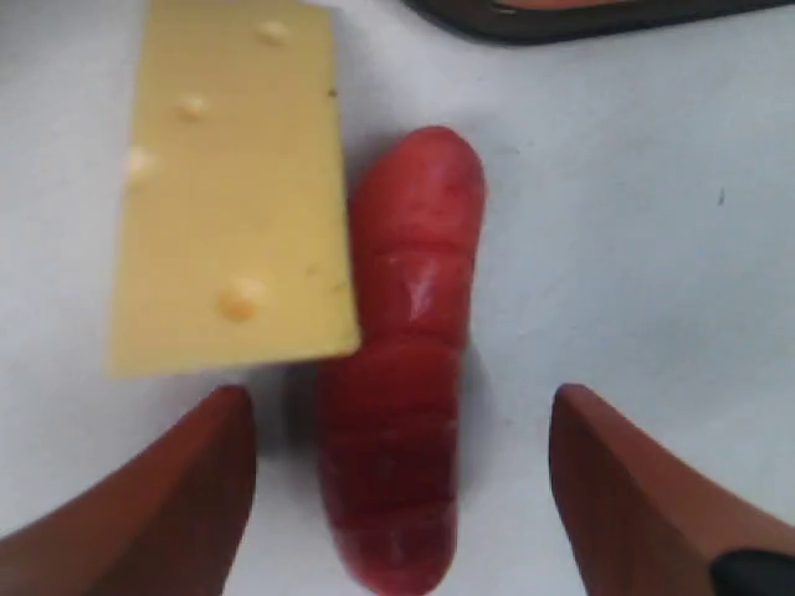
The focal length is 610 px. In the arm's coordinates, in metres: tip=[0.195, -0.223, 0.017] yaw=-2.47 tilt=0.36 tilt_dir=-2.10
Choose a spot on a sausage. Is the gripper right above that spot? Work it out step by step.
Sausage: pixel (388, 409)
Going straight down, the gripper lands at: (404, 433)
Gap right in the picture ≈ -0.005 m
Gap up in the picture ≈ 0.008 m
Picture right, in the arm's axes = (cos(yaw), sin(yaw)) = (cos(-2.47), sin(-2.47)) = (-0.783, -0.622)
Picture up, in the arm's axes = (-sin(yaw), cos(yaw)) = (0.622, -0.783)
Move = gap right × picture right + gap up × picture up = -0.005 × (-0.783, -0.622) + 0.008 × (0.622, -0.783) = (0.009, -0.003) m
Goal = tip + move = (0.195, -0.223) + (0.009, -0.003) = (0.204, -0.226) m
Length of the move = √(0.009² + (-0.003)²) = 0.009 m
Lined up (within 0.02 m)? 0.009 < 0.02, so yes
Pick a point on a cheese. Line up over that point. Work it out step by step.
Cheese: pixel (232, 276)
Going straight down, the gripper lands at: (404, 433)
Gap right in the picture ≈ -0.032 m
Gap up in the picture ≈ 0.038 m
Picture right, in the arm's axes = (cos(yaw), sin(yaw)) = (cos(-2.47), sin(-2.47)) = (-0.783, -0.622)
Picture up, in the arm's axes = (-sin(yaw), cos(yaw)) = (0.622, -0.783)
Move = gap right × picture right + gap up × picture up = -0.032 × (-0.783, -0.622) + 0.038 × (0.622, -0.783) = (0.049, -0.010) m
Goal = tip + move = (0.195, -0.223) + (0.049, -0.010) = (0.244, -0.233) m
Length of the move = √(0.049² + (-0.010)²) = 0.050 m
Lined up before moving (within 0.02 m)? 0.050 ≥ 0.02, so no
